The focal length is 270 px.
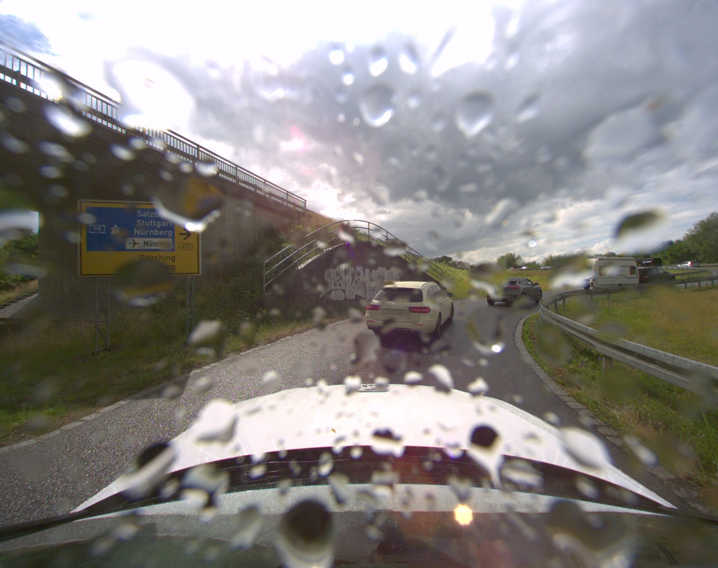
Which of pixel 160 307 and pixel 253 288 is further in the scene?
pixel 253 288

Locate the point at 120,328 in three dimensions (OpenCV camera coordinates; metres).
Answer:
(-7.04, 1.32, 7.76)

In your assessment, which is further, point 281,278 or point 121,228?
point 281,278

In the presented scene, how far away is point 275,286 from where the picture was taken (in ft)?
35.2

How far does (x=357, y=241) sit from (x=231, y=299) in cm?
803

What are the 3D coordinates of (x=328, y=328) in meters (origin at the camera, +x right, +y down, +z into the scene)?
(-1.11, 1.44, 8.53)

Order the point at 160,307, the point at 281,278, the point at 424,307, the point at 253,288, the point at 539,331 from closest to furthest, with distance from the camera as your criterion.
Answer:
the point at 424,307, the point at 539,331, the point at 160,307, the point at 253,288, the point at 281,278

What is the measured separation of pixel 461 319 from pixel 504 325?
60.7 inches

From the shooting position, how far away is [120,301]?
12210 millimetres

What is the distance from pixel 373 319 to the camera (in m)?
6.73

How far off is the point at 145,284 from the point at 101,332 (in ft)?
17.4

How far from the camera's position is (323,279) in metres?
12.8

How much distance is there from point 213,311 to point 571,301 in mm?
16092

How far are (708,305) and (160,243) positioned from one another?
2126 cm

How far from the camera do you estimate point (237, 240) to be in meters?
14.2

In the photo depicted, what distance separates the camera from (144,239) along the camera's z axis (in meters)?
6.55

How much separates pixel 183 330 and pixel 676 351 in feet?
40.9

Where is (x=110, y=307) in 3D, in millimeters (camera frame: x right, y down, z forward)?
(-11125, 1082, 11783)

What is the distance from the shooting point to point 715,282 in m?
19.6

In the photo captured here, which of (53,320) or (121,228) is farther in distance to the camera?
(53,320)

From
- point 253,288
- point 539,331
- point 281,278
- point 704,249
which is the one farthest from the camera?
point 704,249

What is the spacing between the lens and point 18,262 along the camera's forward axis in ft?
134

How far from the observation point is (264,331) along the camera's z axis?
8.22 meters
